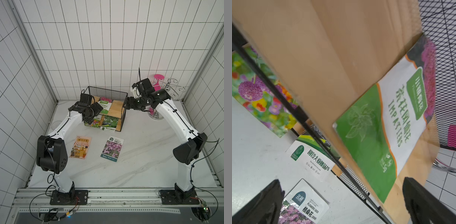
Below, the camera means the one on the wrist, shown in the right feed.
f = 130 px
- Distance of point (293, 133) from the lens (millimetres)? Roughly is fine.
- 229 millimeters.
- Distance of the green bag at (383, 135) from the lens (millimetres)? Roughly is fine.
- 111 millimeters.
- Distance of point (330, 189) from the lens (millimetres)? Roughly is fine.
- 315 millimeters.
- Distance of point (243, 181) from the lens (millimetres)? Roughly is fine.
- 188 millimeters.
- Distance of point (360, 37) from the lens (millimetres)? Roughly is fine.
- 82 millimeters.
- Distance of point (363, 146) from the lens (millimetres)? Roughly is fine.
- 98 millimeters.
